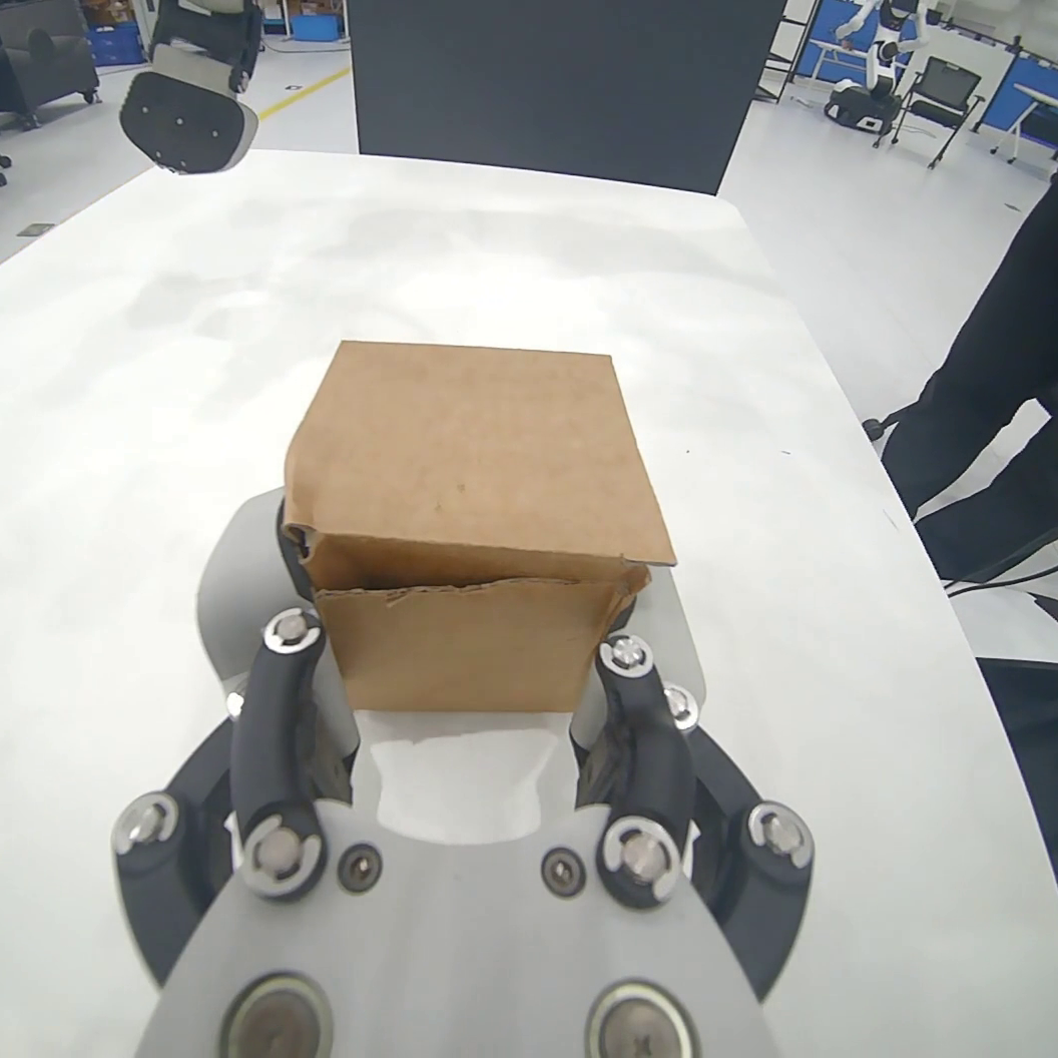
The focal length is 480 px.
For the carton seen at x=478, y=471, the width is 7.7 centimeters.
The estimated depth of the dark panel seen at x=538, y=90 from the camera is 83.4 centimeters.
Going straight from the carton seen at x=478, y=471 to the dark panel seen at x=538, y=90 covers 109.0 centimeters.
